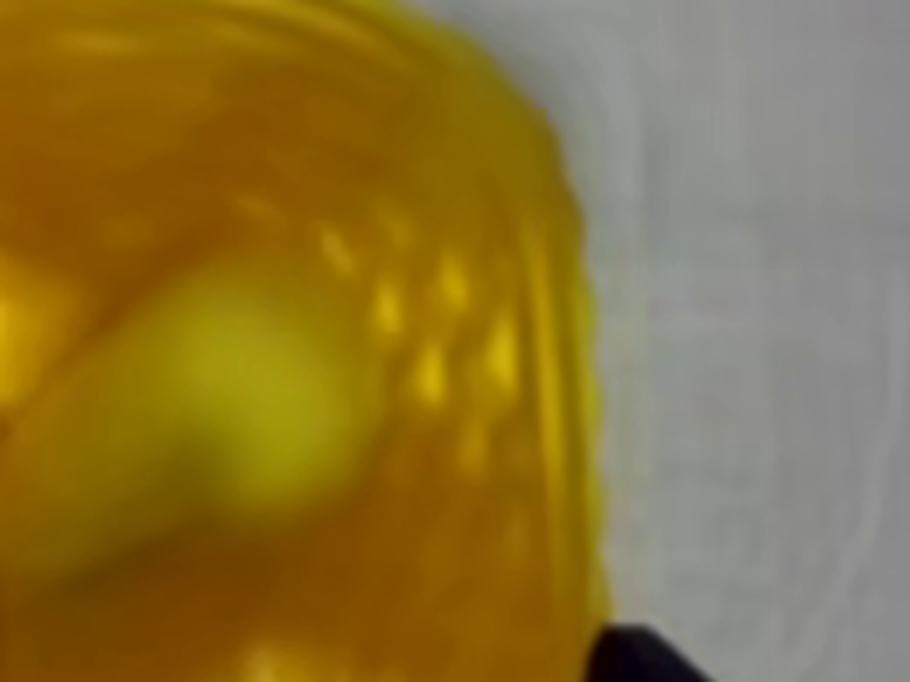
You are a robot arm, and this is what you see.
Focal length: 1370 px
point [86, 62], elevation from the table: 8.0 cm
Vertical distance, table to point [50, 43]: 8.5 cm
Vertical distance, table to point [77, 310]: 1.7 cm
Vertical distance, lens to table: 28.8 cm
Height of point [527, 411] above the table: 8.4 cm
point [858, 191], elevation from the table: 0.0 cm
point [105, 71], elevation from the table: 7.7 cm
